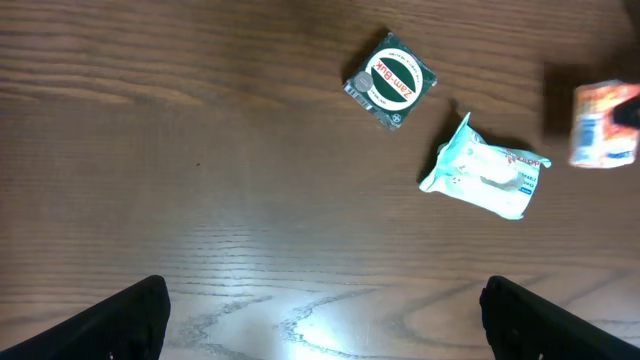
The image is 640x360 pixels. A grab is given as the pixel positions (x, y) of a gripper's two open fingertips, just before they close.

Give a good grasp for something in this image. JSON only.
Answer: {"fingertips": [[354, 55], [416, 115]]}

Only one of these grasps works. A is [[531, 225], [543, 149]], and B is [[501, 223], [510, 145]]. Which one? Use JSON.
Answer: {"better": "B", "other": "off_balance"}

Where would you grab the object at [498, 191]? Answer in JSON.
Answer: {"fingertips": [[459, 211], [492, 136]]}

